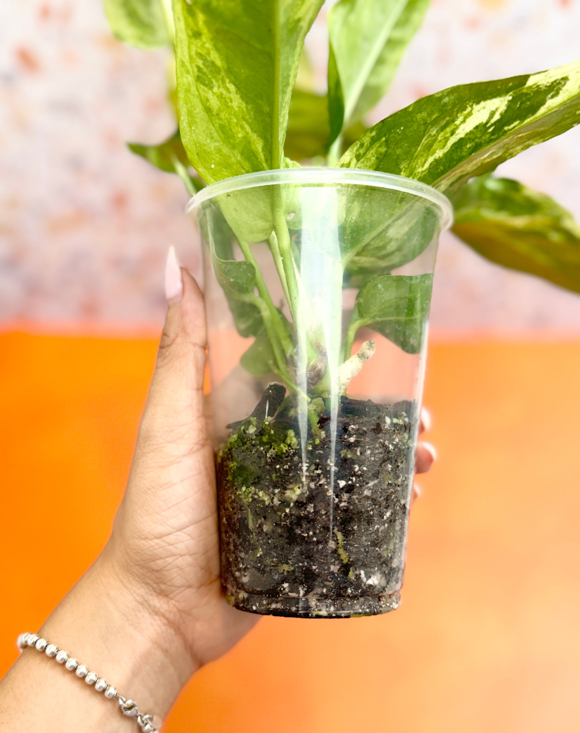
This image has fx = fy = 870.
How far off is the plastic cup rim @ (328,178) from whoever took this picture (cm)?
about 30.6cm
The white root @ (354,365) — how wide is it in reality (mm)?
about 6mm
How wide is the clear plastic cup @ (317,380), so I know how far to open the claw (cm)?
about 7.7cm
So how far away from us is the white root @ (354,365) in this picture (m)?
about 0.322m
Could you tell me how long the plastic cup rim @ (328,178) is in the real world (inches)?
about 3.5in
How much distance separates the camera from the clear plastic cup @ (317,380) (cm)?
about 31.7cm
